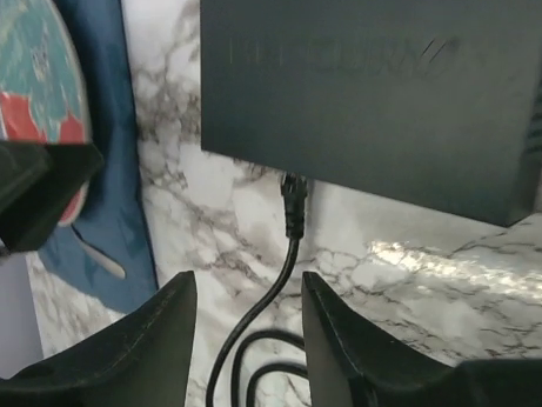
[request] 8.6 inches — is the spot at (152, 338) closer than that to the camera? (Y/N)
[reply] Y
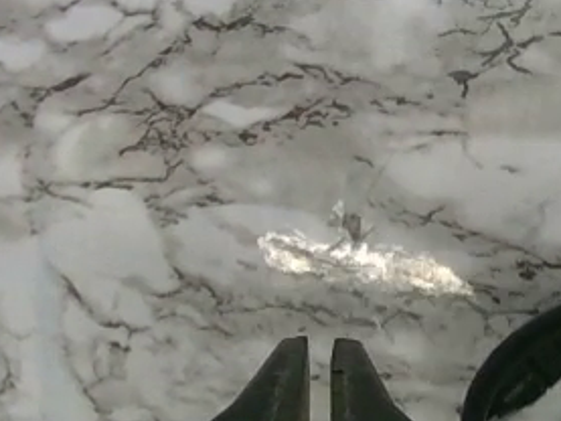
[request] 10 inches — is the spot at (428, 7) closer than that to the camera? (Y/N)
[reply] Y
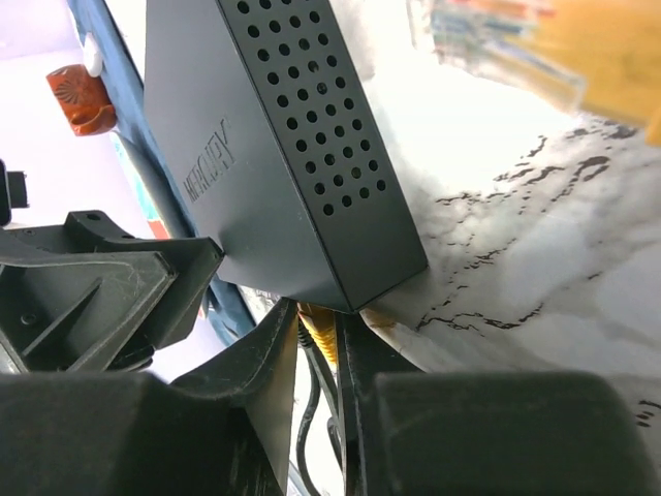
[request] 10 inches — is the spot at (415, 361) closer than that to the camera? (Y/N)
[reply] Y
